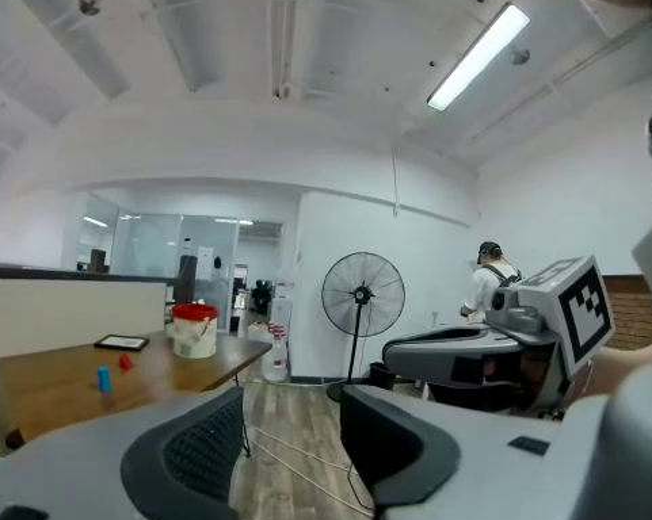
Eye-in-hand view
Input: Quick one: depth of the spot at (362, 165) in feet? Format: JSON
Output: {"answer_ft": 7.8}
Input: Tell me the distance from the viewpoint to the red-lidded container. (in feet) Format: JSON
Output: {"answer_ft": 2.1}
